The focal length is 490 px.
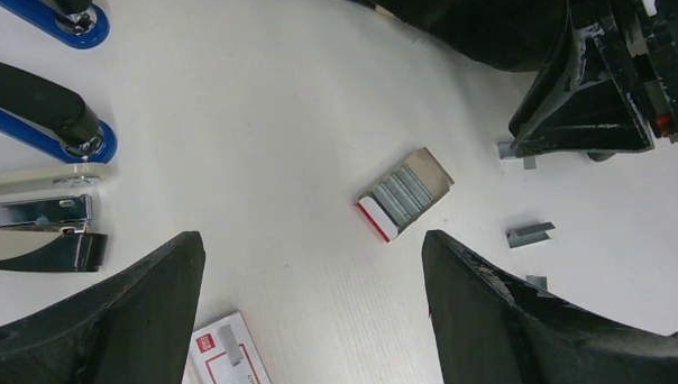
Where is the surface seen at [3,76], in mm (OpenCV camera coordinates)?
(-199, -68, 275)

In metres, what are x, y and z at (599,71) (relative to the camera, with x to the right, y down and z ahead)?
(0.130, -0.060, 0.244)

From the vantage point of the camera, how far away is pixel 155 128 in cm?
34.6

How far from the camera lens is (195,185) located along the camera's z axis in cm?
34.4

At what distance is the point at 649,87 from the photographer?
9.70 inches

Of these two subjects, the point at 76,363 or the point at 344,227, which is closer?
the point at 76,363

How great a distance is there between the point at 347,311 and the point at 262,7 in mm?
250

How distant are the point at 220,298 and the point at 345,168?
0.133m

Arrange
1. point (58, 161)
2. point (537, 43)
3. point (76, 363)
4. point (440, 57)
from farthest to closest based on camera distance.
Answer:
point (440, 57), point (537, 43), point (58, 161), point (76, 363)

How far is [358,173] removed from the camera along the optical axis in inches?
14.92

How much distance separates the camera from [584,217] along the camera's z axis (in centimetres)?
42.3

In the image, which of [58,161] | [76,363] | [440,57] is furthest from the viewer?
[440,57]

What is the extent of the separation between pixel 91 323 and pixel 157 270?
0.091 ft

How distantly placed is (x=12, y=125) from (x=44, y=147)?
0.079ft

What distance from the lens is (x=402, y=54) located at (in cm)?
41.5

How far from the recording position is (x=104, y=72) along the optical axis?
345 mm

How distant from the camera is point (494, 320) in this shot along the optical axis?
0.091 m

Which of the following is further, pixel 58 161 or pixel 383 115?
pixel 383 115

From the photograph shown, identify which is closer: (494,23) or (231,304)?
(231,304)

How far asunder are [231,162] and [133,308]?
0.272 meters

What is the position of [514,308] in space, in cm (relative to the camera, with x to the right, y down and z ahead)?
(3.1, 2.1, 8.7)

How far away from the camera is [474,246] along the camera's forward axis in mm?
390

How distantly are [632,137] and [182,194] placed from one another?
0.286 metres
